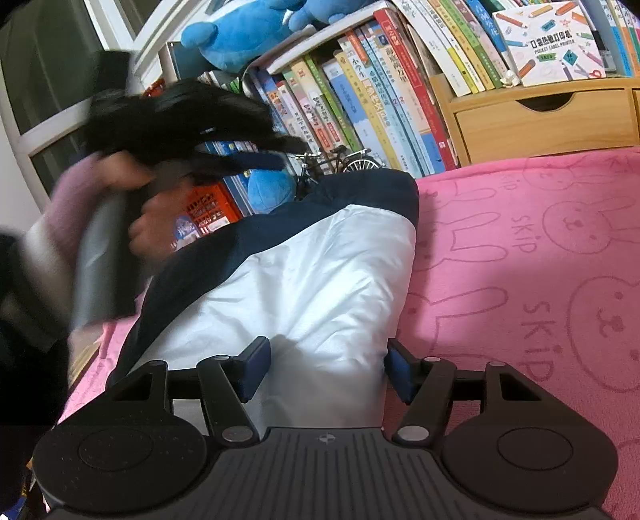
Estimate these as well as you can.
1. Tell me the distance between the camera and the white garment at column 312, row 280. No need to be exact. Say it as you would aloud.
sixteen centimetres
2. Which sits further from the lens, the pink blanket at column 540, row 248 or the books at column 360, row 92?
the books
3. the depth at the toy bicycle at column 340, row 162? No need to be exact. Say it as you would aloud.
forty centimetres
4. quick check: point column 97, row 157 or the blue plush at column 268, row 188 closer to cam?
point column 97, row 157
